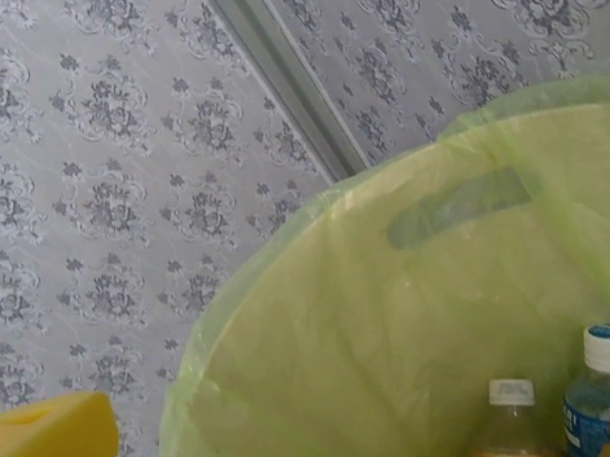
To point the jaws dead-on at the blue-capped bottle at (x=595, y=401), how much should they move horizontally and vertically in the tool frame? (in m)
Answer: 0.141 m to the right, 0.155 m down.
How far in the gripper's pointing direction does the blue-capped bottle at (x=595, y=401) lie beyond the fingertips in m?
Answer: 0.156 m.
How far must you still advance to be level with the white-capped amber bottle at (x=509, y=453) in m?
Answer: 0.152 m.
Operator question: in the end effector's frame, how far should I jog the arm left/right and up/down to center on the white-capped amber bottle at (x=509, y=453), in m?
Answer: 0.093 m to the right, 0.194 m down.
